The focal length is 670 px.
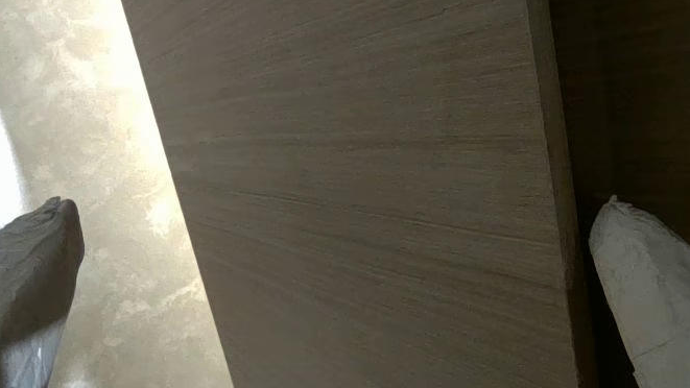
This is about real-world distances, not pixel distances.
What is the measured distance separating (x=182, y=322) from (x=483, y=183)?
49.2 centimetres

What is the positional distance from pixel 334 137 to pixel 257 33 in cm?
4.3

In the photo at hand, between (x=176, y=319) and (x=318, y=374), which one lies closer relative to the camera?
(x=318, y=374)

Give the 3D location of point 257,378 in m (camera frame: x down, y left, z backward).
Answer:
(0.084, 0.040, -0.298)

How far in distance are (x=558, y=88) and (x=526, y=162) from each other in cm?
1.4

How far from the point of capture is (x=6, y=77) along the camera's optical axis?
50.4cm

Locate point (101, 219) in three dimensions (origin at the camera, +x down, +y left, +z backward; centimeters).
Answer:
(2.1, 20.0, -54.1)

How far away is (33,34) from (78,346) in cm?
25.0

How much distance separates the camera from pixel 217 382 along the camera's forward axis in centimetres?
59.9

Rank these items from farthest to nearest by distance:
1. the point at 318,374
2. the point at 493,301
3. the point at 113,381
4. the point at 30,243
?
the point at 113,381 → the point at 318,374 → the point at 493,301 → the point at 30,243

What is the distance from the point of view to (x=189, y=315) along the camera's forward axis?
582 mm

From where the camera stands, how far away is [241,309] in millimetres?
289

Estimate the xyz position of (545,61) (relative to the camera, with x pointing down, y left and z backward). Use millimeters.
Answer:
(-22, -34, -121)

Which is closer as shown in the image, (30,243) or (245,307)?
(30,243)

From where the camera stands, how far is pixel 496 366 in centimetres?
14.4

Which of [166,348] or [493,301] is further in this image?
[166,348]

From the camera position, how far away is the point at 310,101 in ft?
0.590

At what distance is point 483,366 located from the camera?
0.147 m

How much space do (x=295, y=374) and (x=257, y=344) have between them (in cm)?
3.7

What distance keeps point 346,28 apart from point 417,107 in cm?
2.8

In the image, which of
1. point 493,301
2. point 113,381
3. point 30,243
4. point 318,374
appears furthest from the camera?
point 113,381

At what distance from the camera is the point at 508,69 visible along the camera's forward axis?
12.4 centimetres

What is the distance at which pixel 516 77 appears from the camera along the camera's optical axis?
0.123 m
